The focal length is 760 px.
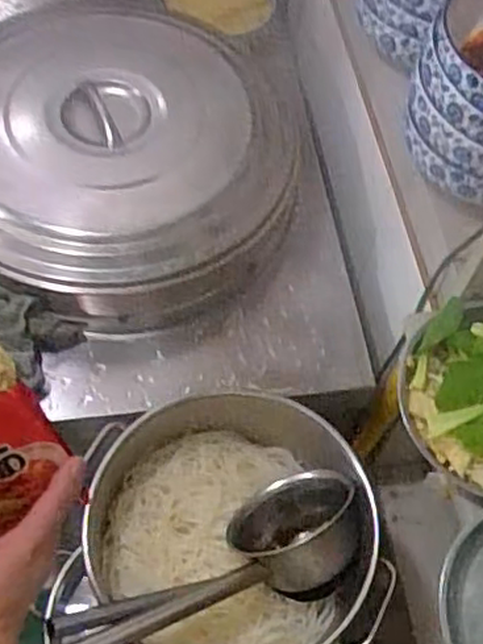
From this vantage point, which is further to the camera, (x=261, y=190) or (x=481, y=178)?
(x=261, y=190)

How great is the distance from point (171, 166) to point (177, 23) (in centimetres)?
24.1

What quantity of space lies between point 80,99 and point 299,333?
391mm

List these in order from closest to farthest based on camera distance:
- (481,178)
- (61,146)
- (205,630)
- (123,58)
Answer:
(481,178), (205,630), (61,146), (123,58)

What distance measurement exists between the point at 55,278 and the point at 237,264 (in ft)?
0.699

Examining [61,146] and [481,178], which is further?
[61,146]

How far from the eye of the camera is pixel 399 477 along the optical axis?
111.1 centimetres

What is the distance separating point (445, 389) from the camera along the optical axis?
721 mm

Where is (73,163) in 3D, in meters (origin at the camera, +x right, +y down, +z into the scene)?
(-0.199, -0.186, 0.905)

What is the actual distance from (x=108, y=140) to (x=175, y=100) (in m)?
0.105

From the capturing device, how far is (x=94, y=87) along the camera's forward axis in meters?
0.933

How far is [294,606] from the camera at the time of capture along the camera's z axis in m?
0.841

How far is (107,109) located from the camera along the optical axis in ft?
3.033

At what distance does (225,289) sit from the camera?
0.909m

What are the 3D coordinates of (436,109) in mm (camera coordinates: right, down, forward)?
(186, -202, 726)

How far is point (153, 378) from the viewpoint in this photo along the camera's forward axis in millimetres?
885

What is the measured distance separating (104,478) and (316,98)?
597mm

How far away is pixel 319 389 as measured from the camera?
88.7cm

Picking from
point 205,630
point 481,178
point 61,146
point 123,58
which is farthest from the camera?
point 123,58

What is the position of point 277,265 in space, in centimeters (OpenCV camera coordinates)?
(4.5, -7.2, 96.2)

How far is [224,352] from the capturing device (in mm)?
915

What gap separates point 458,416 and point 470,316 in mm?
114

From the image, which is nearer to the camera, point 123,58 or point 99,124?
point 99,124
